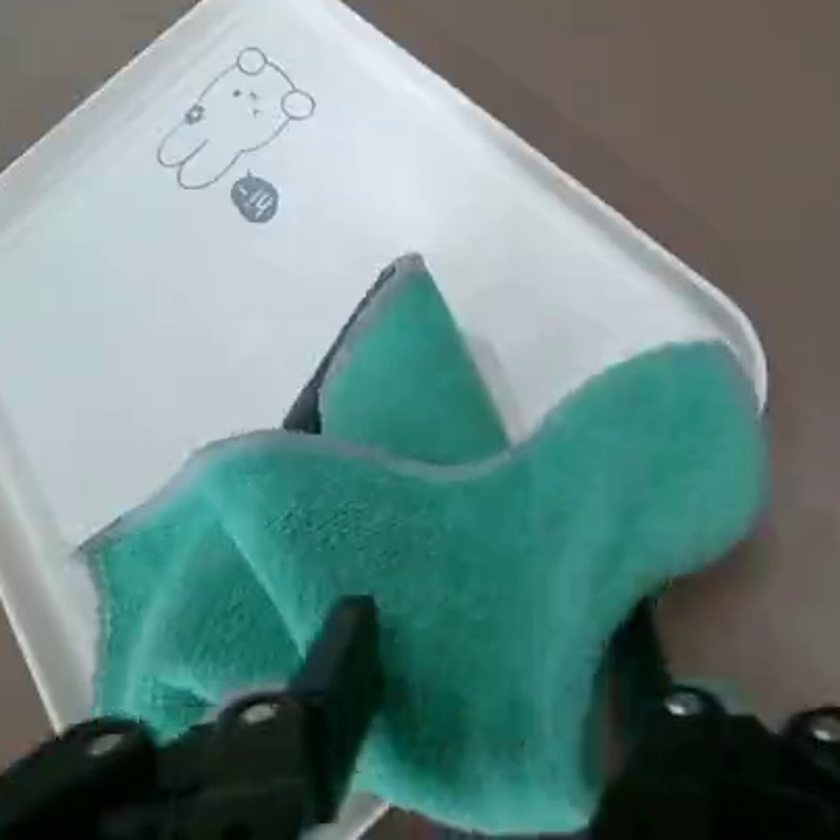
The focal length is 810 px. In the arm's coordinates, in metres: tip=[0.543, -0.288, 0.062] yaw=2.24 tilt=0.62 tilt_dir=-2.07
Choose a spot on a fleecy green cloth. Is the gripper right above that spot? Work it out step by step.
Fleecy green cloth: pixel (433, 552)
Where the gripper would land: (497, 626)
Error right in the image ≈ -0.009 m
Error up in the image ≈ 0.012 m
Image right, in the arm's axes = (cos(yaw), sin(yaw)) = (cos(2.24), sin(2.24)) = (-0.620, 0.784)
Image up, in the arm's axes = (-sin(yaw), cos(yaw)) = (-0.784, -0.620)
Move = error right * image right + error up * image up = -0.009 * (-0.620, 0.784) + 0.012 * (-0.784, -0.620) = (-0.004, -0.014) m
New position = tip + move = (0.543, -0.288) + (-0.004, -0.014) = (0.539, -0.302) m
Length of the move = sqrt((-0.004)^2 + (-0.014)^2) = 0.015 m
Lined up (within 0.02 m)? 0.015 < 0.02, so yes
